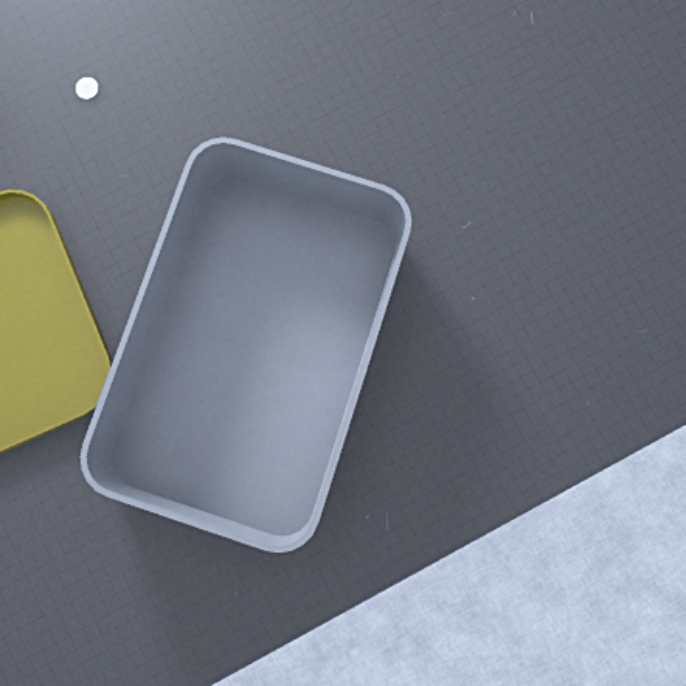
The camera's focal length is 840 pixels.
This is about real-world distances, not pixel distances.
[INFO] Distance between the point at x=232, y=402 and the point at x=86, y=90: 294 mm
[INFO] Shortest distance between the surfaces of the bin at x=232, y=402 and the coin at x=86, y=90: 125 mm
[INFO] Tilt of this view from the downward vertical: 8°
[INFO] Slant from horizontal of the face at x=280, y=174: 90°
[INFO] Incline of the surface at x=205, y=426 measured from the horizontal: 0°
